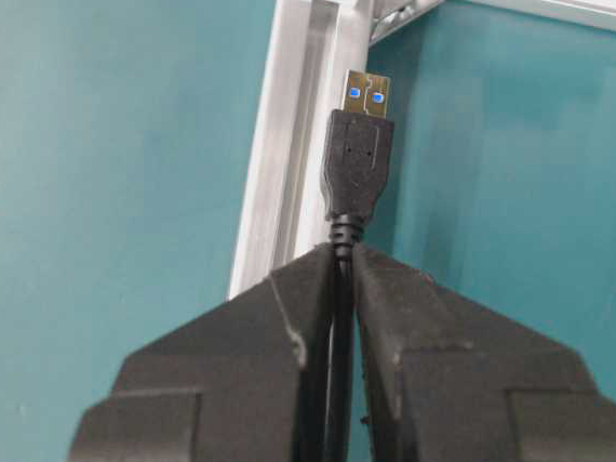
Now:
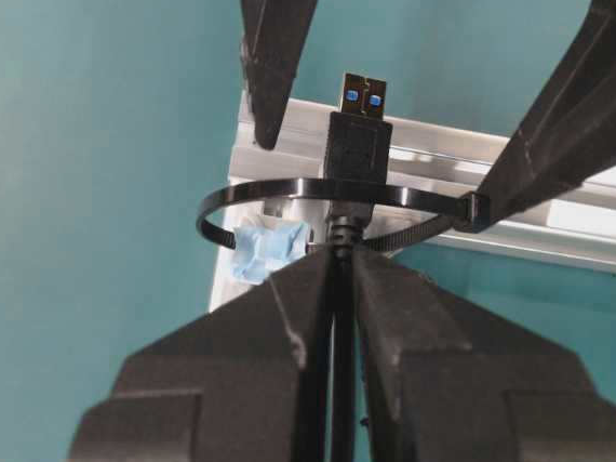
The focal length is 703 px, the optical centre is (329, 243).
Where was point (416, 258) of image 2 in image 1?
[450, 14]
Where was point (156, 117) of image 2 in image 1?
out of view
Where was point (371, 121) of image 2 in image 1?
moved
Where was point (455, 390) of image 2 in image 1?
on the gripper
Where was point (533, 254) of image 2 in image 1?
[557, 6]
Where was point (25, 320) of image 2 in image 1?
[98, 52]
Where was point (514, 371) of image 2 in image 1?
on the gripper
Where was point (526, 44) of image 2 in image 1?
out of view
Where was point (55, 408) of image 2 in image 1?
[128, 125]
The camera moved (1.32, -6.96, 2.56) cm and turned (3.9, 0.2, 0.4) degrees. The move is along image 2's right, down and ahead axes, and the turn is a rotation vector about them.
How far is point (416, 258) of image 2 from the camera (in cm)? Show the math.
Match in image 1: (450, 14)
Lens distortion: small
Corrected for the turn = (450, 14) rotated by (-3.9, -0.2, -0.4) degrees = (444, 65)
Disparity in y = 65 - 258 = -193 px
Pixels from centre = 65 - 243 = -178 px
Depth = (focal length * move down - pixels from centre * move ahead) / disparity = (703 * (-6.96) - (-178) * 2.56) / (-193) = (-4892.88 - (-455.68)) / (-193) = -4437.2 / (-193) = 23.0 cm
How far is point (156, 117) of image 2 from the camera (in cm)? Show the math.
Match in image 1: out of view, so can't triangulate
Depth by eye: about 23.5 cm
